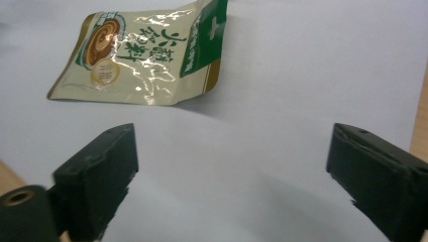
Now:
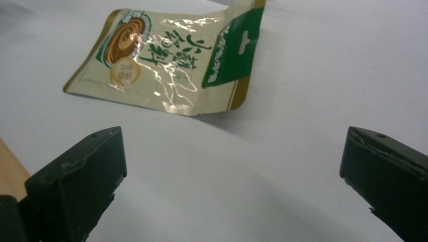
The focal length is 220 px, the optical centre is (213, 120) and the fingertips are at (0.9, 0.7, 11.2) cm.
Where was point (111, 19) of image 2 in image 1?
[87, 24]
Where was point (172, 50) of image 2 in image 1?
[148, 46]
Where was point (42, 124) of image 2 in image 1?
[30, 132]
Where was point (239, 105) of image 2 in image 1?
[213, 86]
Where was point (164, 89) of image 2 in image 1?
[144, 83]
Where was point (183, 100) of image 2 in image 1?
[163, 91]
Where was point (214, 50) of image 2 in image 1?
[188, 41]
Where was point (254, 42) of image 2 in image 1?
[222, 26]
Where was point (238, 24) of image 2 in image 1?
[207, 12]
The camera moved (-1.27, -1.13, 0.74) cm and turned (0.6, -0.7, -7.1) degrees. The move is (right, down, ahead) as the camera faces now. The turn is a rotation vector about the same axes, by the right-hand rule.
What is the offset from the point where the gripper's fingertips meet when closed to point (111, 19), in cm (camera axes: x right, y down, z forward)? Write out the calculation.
In image 1: (87, 24)
Lens distortion: small
With the camera's turn undone = (87, 24) rotated by (-0.6, 0.7, 7.1) degrees = (104, 13)
Shift in x = 104 - 111 = -7 px, too small to triangulate
Estimated depth ≈ 24.3 cm
Right of the camera ≈ -11.4 cm
Down from the camera ≈ -11.3 cm
From the fingertips = (right, down, depth) - fingertips = (-11.4, -11.3, 24.3) - (0.9, 0.7, 11.2) = (-12.3, -12.0, 13.1) cm
Would the fingertips close on that exact spot? no
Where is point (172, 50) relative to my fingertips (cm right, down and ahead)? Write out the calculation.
In image 1: (148, 46)
Lens distortion: small
With the camera's turn undone = (148, 46) rotated by (-0.6, 0.7, 7.1) degrees = (161, 42)
Shift in x = 161 - 172 = -11 px
Pixels from centre = 161 - 213 = -52 px
Depth = (focal length × move right - pixels from centre × move ahead) / shift = (220 × (-1.27) - (-52) × 0.74) / (-11) = (-279.4 - (-38.48)) / (-11) = -240.92 / (-11) = 21.9 cm
Right of the camera = (x - centre x) × depth / focal length = (172 - 213) × 21.9 / 220 = -4.1 cm
Down from the camera = (y - centre y) × depth / focal length = (50 - 120) × 21.9 / 220 = -7.0 cm
From the fingertips = (right, down, depth) - fingertips = (-4.1, -7.0, 21.9) - (0.9, 0.7, 11.2) = (-5.0, -7.7, 10.7) cm
Would the fingertips close on that exact spot? no
